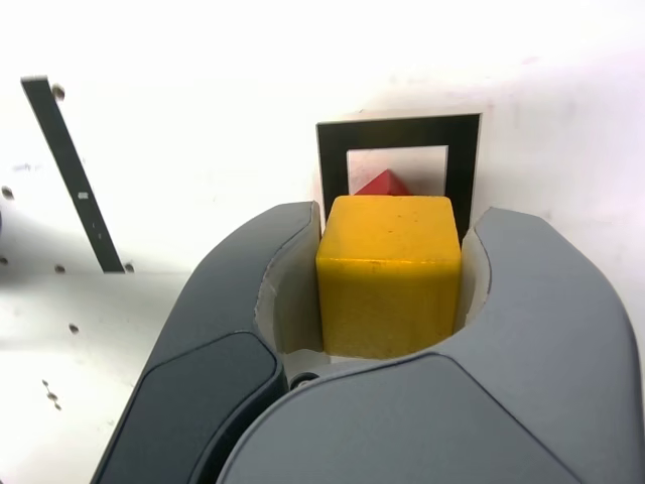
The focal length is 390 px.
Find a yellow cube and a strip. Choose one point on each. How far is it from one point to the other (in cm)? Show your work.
Yellow cube: pixel (389, 274), depth: about 10.2 cm
Strip: pixel (73, 171), depth: about 28.1 cm
Offset in the image plane: about 20.4 cm
Depth offset = 28.1 - 10.2 = 17.9 cm
Total distance = sqrt(offset in the image plane^2 + depth offset^2) = sqrt(20.4^2 + 17.9^2) = 27.1 cm
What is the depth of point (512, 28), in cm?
20.6
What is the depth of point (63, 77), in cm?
24.8
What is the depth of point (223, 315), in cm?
7.9
